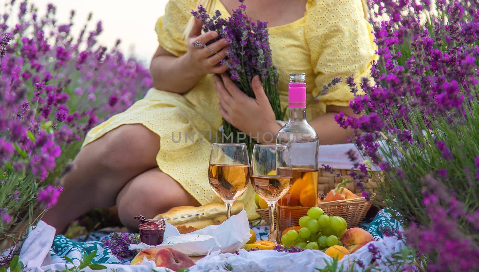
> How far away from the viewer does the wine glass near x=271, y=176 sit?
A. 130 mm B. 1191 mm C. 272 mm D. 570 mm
B
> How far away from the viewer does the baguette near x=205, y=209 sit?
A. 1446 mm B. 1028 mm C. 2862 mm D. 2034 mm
A
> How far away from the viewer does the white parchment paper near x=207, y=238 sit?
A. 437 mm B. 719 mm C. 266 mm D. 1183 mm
D
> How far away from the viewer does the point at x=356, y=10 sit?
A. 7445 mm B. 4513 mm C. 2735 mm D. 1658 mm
D
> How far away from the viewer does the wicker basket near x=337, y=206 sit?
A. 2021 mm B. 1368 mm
B
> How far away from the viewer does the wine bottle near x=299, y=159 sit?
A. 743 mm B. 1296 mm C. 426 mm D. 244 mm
B
